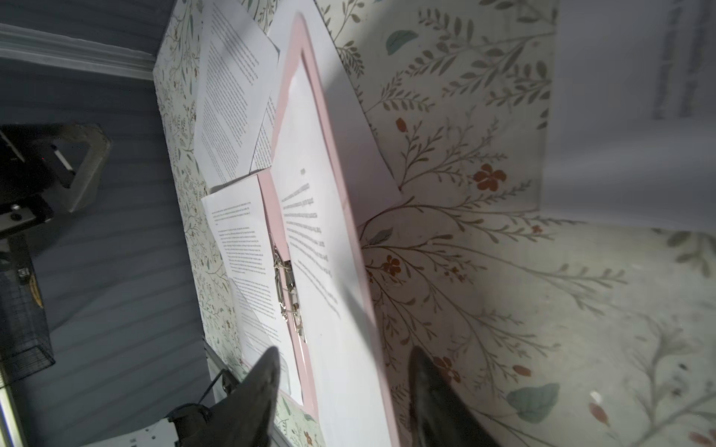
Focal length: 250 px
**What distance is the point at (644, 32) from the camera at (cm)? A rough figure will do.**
Close to 9 centimetres.

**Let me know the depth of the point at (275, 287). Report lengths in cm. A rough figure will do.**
Approximately 34 centimetres.

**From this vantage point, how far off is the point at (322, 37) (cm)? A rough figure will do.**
Roughly 20 centimetres.

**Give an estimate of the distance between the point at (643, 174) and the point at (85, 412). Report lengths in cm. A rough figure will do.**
About 101 centimetres, straight-line.

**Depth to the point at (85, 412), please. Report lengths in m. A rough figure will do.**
It's 0.60 metres away.

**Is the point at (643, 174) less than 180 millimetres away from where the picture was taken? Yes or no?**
Yes

